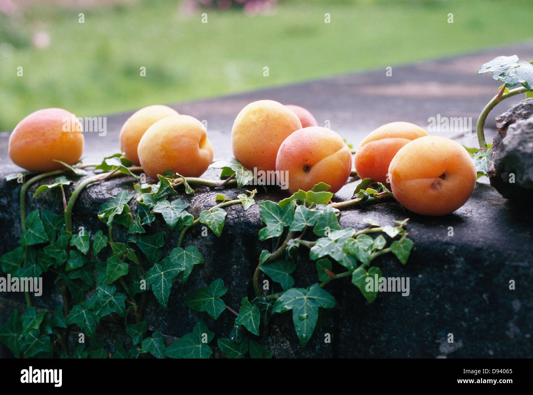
Measured from the camera, the ivy leaf at column 304, row 308 is 469 millimetres away.
The apricot at column 432, row 175 has a depth from the camera of 479 millimetres.
From where the picture was taken, the point at column 103, row 245 is about 548 millimetres away.
The straight-line distance between the apricot at column 432, row 175 and the ivy leaf at column 304, row 308 is 110 millimetres.
The point at column 129, row 158 is at a depth of 610 millimetres.
The depth of the point at column 324, row 202 is 498 millimetres.
Measured from the camera, the point at column 361, row 272 is 457 millimetres away.
